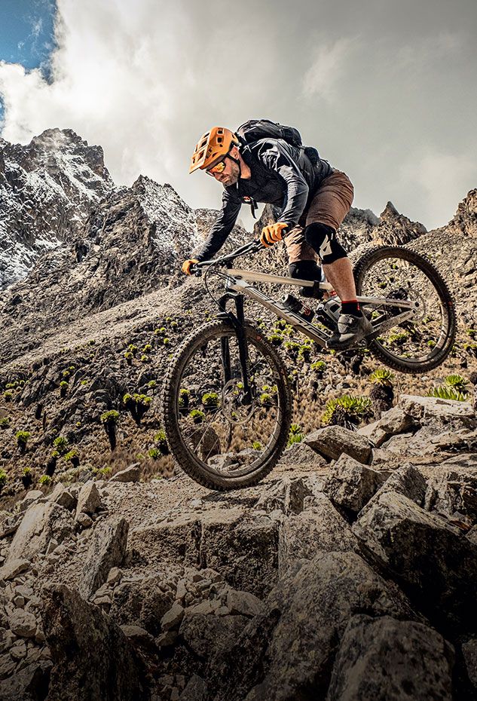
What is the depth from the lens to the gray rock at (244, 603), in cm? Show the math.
Edges: (226, 600), (262, 607)
Real size across the line of sight ≈ 25.8 cm
Size in pixels = √((262 − 226)² + (607 − 600)²) = 37 px
Focal length ≈ 340 px
Depth = focal length × real size / size in pixels = 340 × 25.8 / 37 = 237.1 cm
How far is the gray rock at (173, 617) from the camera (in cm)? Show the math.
Edges: (183, 608), (162, 630)
Real size across the line of sight ≈ 21.2 cm
Size in pixels = √((183 − 162)² + (630 − 608)²) = 30 px
Depth = focal length × real size / size in pixels = 340 × 21.2 / 30 = 240.3 cm
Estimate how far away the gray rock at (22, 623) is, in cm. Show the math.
Edges: (22, 609), (22, 637)
Real size across the line of sight ≈ 21.2 cm
Size in pixels = 637 − 609 = 28 px
Depth = focal length × real size / size in pixels = 340 × 21.2 / 28 = 257.4 cm
